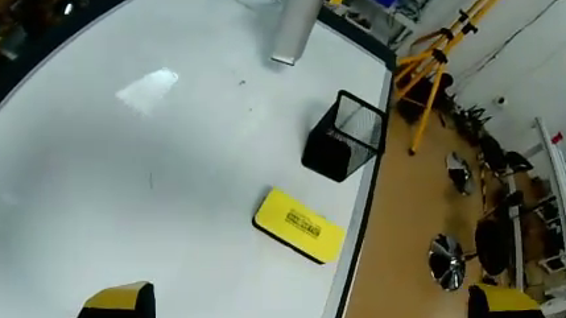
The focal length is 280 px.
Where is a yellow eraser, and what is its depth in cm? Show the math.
Position in the image: (283, 215)
Edges: (261, 204), (339, 251)
Span in the image = √((339 − 261)² + (251 − 204)²) = 91 px
Real span ≈ 11.4 cm
Distance = focal length × real span / span in the image = 280 × 11.4 / 91 = 35.1 cm
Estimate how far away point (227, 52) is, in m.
0.44
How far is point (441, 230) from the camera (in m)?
1.63
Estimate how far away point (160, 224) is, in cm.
27.8
